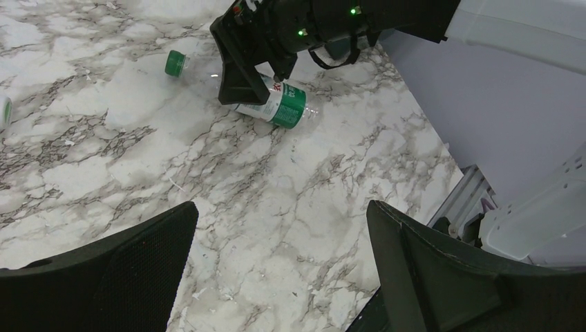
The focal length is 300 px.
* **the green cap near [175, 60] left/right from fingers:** left: 14.3 centimetres
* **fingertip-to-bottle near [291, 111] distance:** 29.9 centimetres
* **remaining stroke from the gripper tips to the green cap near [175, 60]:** 26.9 centimetres
